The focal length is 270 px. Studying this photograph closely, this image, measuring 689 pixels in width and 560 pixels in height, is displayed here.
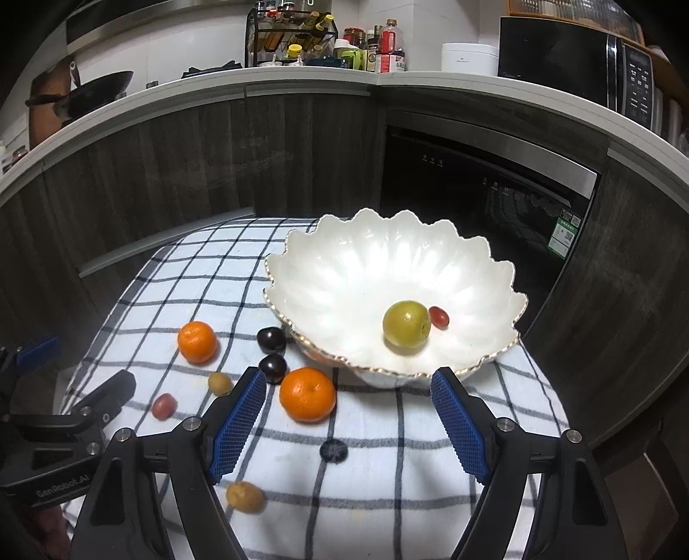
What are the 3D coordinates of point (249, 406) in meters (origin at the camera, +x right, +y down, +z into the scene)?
(-0.038, 0.043, 0.093)

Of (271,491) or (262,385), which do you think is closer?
(262,385)

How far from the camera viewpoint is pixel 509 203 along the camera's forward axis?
17.24 inches

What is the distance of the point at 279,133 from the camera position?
582 millimetres

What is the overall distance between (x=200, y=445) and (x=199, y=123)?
0.680 metres

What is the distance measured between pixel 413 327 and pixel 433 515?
169 mm

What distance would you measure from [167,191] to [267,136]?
0.293m

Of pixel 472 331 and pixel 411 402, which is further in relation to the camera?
pixel 472 331

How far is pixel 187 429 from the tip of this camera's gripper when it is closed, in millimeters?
83

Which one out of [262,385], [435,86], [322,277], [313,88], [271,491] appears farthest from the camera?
[313,88]

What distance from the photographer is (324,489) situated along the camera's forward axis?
16.2 centimetres

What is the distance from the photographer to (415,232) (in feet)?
1.236

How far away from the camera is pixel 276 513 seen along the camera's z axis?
14.2 centimetres

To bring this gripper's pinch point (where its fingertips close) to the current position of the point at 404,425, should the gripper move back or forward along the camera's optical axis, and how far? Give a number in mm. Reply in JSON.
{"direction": "forward", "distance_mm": 77}

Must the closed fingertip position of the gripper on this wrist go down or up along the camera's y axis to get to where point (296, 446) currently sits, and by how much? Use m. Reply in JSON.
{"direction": "down", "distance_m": 0.087}

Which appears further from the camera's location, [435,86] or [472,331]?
[435,86]

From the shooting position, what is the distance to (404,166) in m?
0.673

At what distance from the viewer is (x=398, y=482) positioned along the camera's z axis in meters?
0.166

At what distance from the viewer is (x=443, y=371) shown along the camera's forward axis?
0.105m

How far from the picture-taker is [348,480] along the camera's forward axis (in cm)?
16.9

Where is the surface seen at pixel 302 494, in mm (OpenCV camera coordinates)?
(-34, 150, 157)

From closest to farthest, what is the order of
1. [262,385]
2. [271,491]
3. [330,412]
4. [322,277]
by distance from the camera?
[262,385] < [271,491] < [330,412] < [322,277]

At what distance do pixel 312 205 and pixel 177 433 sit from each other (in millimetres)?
778

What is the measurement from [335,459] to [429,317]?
0.156m

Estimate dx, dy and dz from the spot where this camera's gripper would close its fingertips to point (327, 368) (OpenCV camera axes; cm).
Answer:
(-2.1, 3.5, 12.5)

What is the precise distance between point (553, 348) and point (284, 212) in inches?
30.66

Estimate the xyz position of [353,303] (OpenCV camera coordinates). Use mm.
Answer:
(7, 8, 320)
